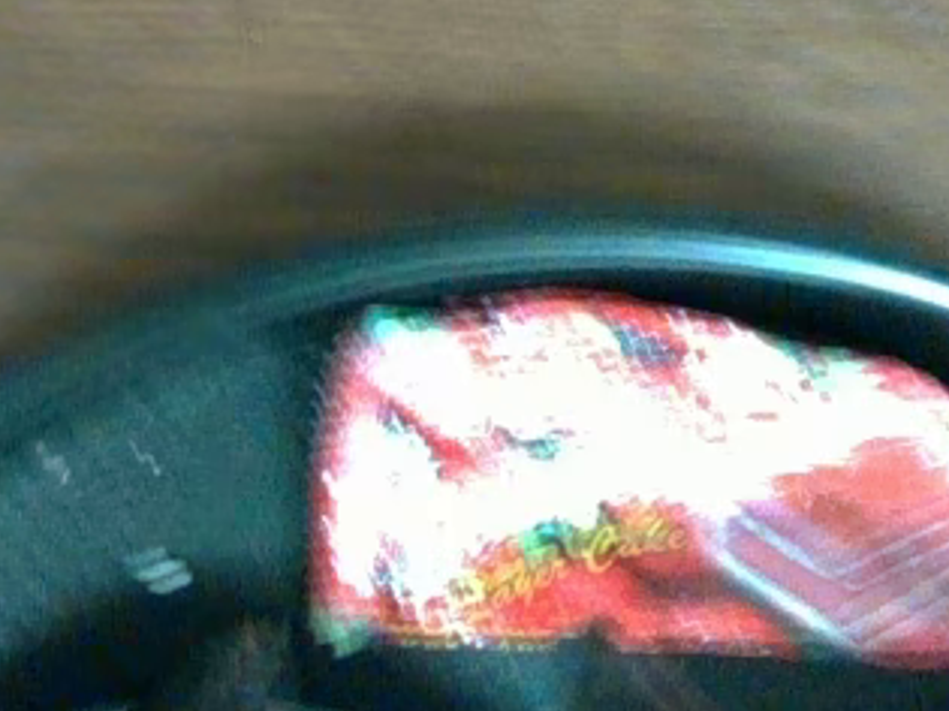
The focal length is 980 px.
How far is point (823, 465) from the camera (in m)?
0.156
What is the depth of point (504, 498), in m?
0.153
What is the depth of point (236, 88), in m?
0.156
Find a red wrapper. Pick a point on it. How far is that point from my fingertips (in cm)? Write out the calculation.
Where the fingertips would meet: at (419, 668), depth ≈ 9.5 cm
Red wrapper: at (652, 474), depth ≈ 15.4 cm
Ahead = object depth − fingertip depth = 15.4 − 9.5 = 5.9 cm
Right of the fingertips ≈ 3.6 cm
Down from the fingertips ≈ -1.0 cm
Distance = √(ahead² + right² + down²) = √(5.9² + 3.6² + (-1.0)²) = 7.0 cm
